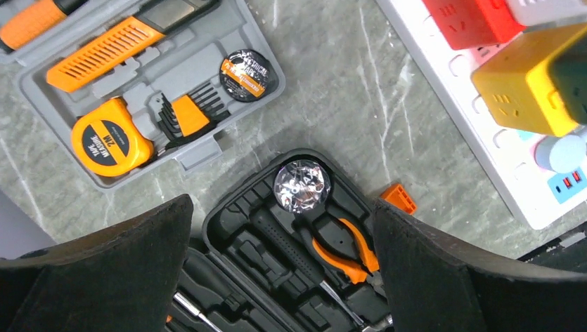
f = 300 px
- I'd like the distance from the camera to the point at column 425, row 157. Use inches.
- It's roughly 12.4 inches from the lens.
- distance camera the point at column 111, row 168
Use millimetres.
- It's roughly 270 millimetres from the lens.
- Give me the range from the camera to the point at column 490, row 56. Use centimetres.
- It's about 26.0 centimetres away.
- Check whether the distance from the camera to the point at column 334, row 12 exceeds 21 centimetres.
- Yes.
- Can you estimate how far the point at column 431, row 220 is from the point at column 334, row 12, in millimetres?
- About 238 millimetres.
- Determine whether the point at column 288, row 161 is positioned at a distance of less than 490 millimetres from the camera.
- Yes.
